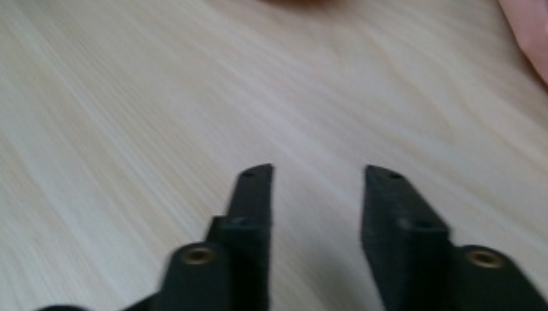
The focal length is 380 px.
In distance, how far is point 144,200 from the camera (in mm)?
147

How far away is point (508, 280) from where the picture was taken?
61 mm

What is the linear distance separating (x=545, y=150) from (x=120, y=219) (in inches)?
6.54

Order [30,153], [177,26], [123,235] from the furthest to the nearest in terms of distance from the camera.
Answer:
[177,26] > [30,153] > [123,235]

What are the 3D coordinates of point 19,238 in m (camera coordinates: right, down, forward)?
(-0.097, 0.032, 0.144)

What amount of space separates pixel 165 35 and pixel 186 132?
2.35 inches

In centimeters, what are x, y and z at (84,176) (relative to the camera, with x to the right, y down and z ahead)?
(-7.7, 0.9, 15.5)

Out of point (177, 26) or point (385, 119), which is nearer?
point (385, 119)

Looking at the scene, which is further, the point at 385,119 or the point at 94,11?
the point at 94,11

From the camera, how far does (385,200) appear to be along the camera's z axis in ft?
0.273

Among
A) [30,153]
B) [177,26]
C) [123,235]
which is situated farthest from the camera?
[177,26]

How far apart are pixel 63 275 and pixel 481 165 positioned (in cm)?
16.1

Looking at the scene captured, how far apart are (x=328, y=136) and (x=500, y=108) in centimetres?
7.2

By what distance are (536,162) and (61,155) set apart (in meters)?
0.192

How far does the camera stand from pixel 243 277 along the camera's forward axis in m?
0.074

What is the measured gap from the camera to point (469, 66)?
0.166 m

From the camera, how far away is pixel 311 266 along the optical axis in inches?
5.12

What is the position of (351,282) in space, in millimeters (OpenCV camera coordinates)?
(26, 43, 126)

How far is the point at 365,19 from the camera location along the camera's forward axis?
184 millimetres

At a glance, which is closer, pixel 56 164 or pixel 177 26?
pixel 56 164

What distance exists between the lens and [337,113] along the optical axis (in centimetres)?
15.9

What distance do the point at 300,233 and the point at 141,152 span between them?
0.075 metres

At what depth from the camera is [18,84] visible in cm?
18.3
